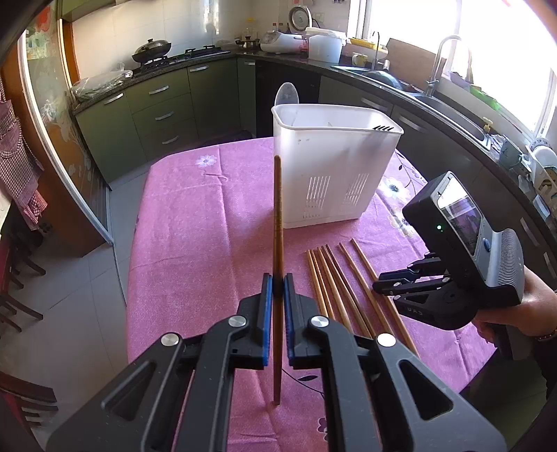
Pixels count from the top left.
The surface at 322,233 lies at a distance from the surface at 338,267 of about 0.06 m.
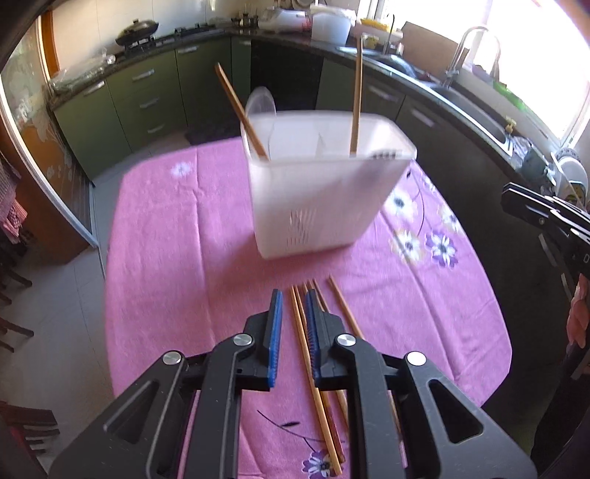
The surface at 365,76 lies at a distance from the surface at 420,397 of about 0.92 m.
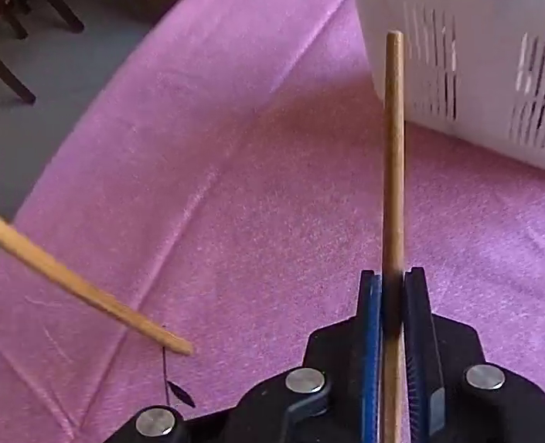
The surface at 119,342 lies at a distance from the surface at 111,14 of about 1.87 m.
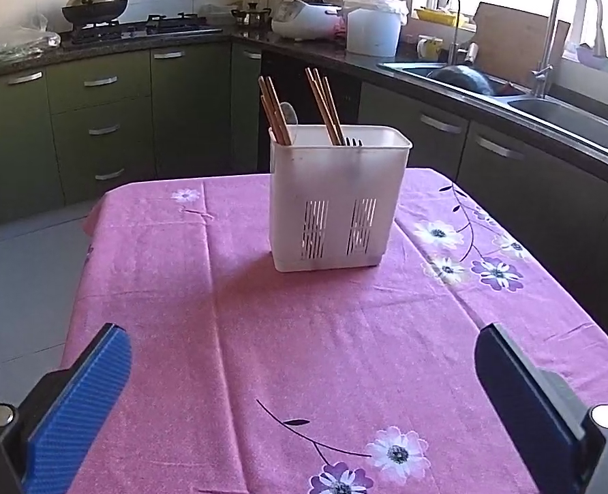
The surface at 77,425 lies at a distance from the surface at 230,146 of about 2.12 m.
